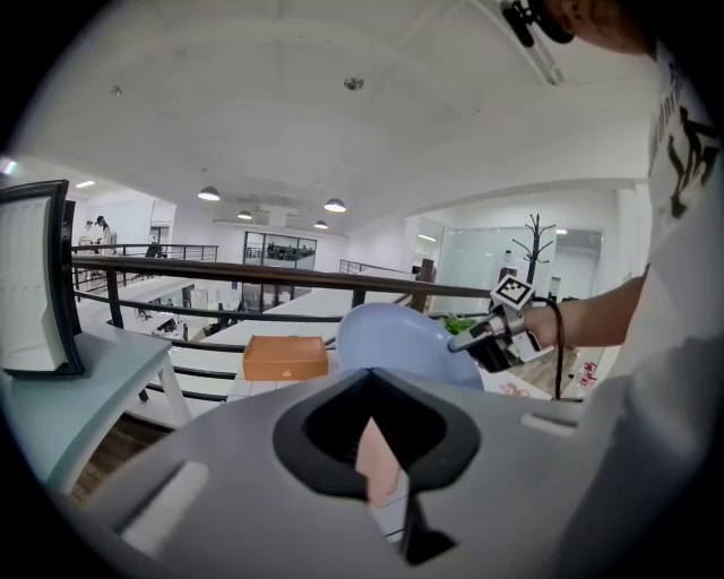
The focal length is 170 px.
camera depth of the spot at pixel (455,281) (metres) = 4.23
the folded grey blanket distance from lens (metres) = Not in view.
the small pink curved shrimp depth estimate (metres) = Small pink curved shrimp not found.
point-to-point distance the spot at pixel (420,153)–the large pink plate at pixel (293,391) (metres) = Not found.
the spot at pixel (457,376)-the spot at pixel (413,186) closer to camera = spot at pixel (457,376)
